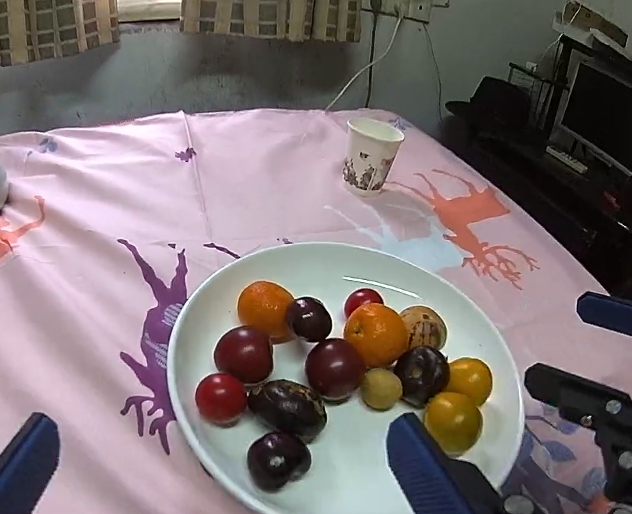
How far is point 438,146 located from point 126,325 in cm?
58.2

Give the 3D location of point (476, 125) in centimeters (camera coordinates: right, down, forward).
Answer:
(52.1, -41.3, 125.0)

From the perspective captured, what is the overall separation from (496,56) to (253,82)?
35.58 inches

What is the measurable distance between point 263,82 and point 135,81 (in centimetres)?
35.1

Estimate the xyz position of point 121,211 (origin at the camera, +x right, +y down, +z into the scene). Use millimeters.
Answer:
(-209, -53, 433)

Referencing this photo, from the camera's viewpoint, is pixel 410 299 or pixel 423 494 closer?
pixel 423 494

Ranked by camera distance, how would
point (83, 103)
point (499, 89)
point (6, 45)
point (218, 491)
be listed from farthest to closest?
point (499, 89), point (83, 103), point (6, 45), point (218, 491)

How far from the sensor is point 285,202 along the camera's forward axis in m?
0.491

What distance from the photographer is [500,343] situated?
1.050 ft

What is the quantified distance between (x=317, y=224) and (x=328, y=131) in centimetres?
26.9

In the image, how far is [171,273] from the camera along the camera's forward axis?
0.361 meters

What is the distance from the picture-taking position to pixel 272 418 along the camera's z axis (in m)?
0.234

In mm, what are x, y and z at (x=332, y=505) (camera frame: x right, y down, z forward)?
(16, 142, 220)

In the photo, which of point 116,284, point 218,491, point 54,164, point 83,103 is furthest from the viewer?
point 83,103

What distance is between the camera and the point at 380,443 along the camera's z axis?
0.262 m

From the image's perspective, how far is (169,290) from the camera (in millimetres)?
347

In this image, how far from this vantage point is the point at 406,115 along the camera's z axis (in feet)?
4.437

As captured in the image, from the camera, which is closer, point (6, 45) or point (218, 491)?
point (218, 491)

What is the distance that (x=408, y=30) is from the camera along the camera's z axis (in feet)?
3.935

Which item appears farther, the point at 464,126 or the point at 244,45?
the point at 464,126

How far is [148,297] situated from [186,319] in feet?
0.244

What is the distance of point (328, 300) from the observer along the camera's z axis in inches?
14.07

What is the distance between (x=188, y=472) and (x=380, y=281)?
0.746 ft
